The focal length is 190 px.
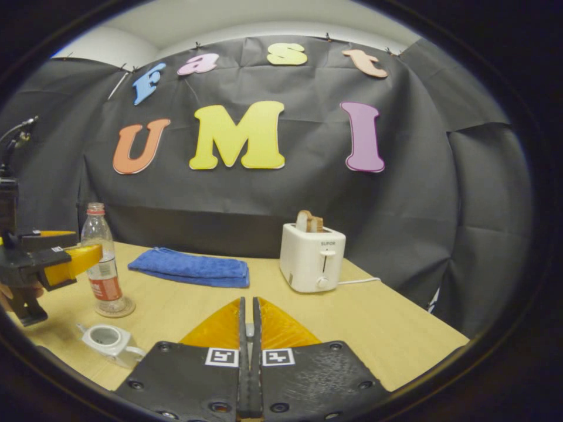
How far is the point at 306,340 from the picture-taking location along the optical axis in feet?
0.251

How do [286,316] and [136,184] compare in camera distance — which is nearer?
[286,316]

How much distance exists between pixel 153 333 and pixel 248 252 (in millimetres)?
468

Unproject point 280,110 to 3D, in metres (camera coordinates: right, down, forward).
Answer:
(0.012, -0.425, 0.620)

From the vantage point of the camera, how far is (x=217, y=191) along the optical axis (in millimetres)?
621

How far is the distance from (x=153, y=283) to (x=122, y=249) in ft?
1.173

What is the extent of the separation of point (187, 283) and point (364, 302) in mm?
434

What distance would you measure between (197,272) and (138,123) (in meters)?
0.870

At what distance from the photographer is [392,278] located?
0.587 meters

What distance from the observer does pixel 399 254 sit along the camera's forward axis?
582 mm

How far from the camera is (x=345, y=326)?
0.270 meters

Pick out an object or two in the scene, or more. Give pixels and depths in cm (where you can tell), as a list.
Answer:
- wooden table (378, 328): 24.8 cm
- white toaster (312, 264): 40.0 cm
- bottle (102, 264): 18.5 cm
- folded blue cloth (190, 266): 47.0 cm
- small white teapot (105, 339)

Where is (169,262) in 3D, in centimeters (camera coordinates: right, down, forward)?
(-32.4, 17.3, 46.7)

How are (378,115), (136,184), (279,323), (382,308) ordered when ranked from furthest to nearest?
(136,184)
(378,115)
(382,308)
(279,323)

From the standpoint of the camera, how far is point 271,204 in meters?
0.618

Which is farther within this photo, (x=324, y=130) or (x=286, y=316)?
(x=324, y=130)

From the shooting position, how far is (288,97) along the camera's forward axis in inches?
24.66

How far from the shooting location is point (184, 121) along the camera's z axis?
2.115ft
